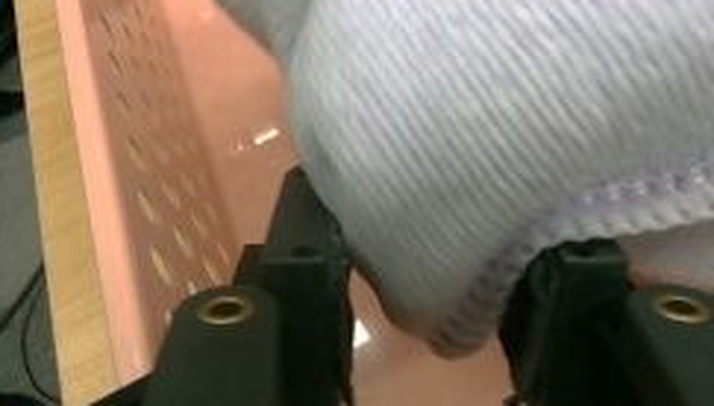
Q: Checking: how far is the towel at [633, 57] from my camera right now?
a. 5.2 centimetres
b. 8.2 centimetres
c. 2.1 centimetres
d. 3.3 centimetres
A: b
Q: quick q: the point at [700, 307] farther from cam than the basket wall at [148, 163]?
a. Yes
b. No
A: b
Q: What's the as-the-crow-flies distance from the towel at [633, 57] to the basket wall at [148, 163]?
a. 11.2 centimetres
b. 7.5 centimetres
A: a
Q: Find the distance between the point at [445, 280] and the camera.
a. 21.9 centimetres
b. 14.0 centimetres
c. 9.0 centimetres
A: c
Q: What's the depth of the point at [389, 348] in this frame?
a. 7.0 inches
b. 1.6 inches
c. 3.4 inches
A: a
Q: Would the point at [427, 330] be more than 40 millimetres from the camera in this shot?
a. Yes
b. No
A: a
